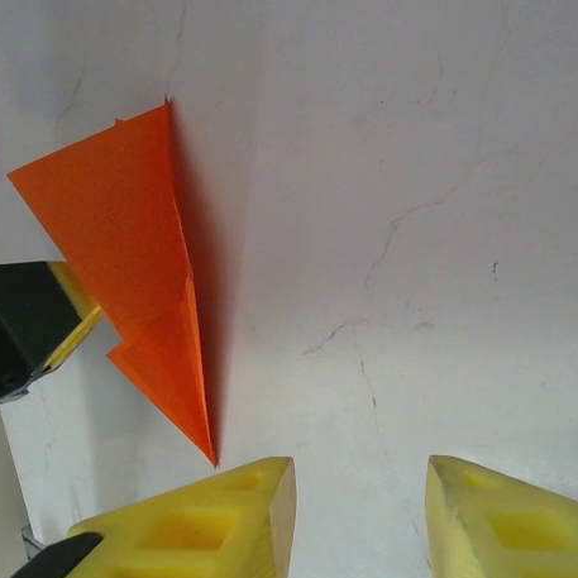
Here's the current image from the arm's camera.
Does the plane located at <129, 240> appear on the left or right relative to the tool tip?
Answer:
left
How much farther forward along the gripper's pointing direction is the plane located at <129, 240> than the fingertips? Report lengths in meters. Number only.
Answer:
0.181
